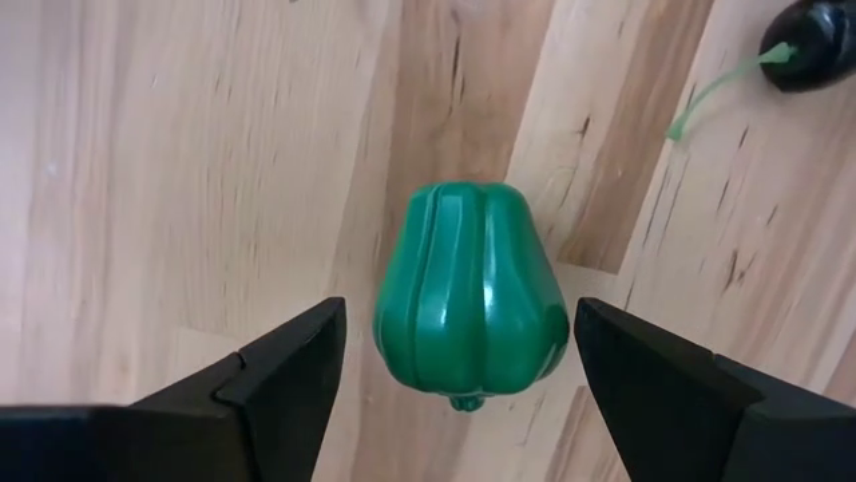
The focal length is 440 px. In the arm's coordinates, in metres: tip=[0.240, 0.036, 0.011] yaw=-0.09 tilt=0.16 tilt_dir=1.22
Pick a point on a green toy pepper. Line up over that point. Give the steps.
Green toy pepper: pixel (467, 315)
Spot straight below the gripper: (470, 320)
Error right in the image ≈ -0.003 m
Error up in the image ≈ 0.007 m
Image right, in the arm's axes = (cos(yaw), sin(yaw)) = (cos(-0.09), sin(-0.09)) = (0.996, -0.090)
Image up, in the arm's axes = (-sin(yaw), cos(yaw)) = (0.090, 0.996)
Move = error right · image right + error up · image up = -0.003 · (0.996, -0.090) + 0.007 · (0.090, 0.996) = (-0.002, 0.007) m
Goal = tip + move = (0.240, 0.036) + (-0.002, 0.007) = (0.238, 0.043) m
Distance to move = √((-0.002)² + 0.007²) = 0.007 m
Lined up before moving (within 0.02 m)? 0.007 < 0.02, so yes
